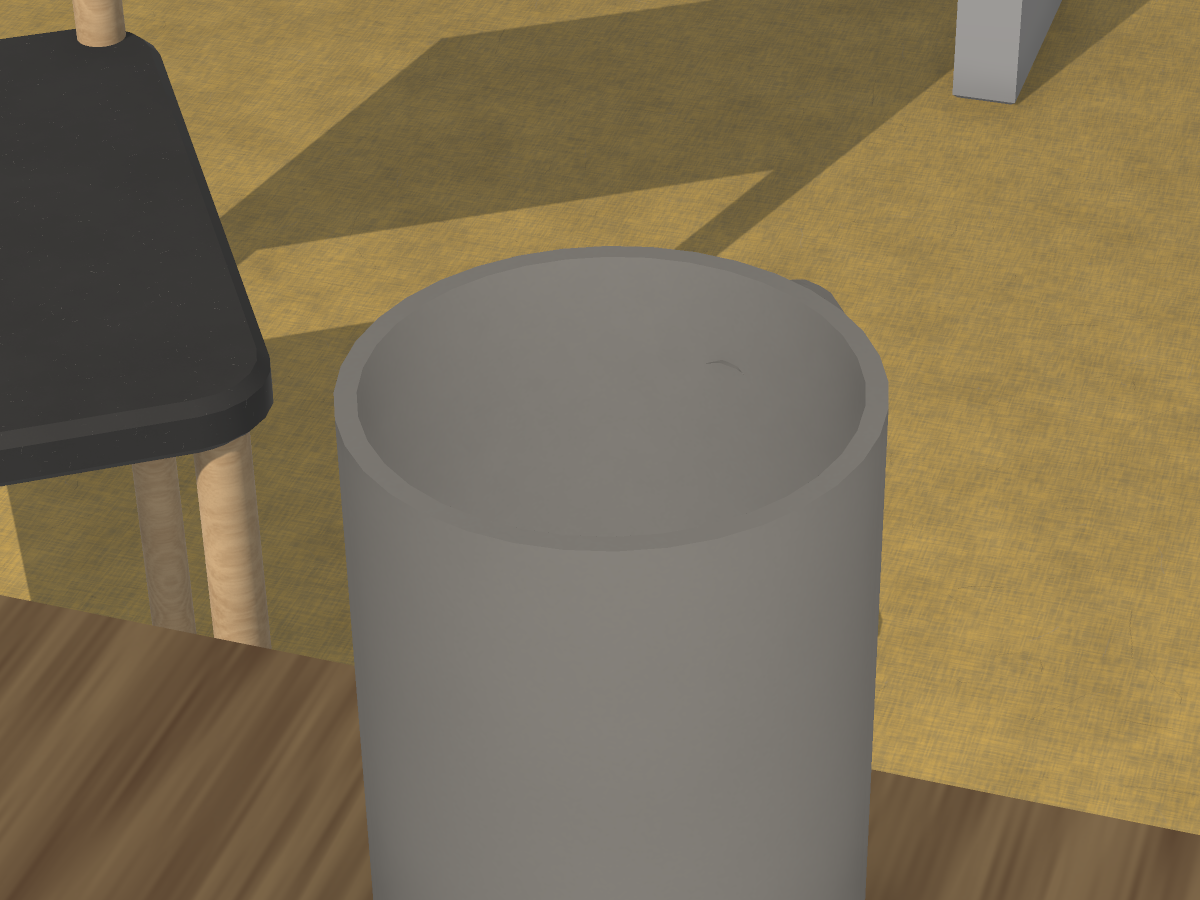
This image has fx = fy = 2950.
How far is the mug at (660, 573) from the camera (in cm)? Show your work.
Real size ~ 7.0 cm
Edges: (347, 573), (880, 573)
Size in the image = 880 - 347 = 533 px
Depth = focal length * real size / size in the image = 2950 * 7.0 / 533 = 38.7 cm
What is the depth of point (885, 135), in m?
2.547
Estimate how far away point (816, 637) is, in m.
0.377
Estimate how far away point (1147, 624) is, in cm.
197.8
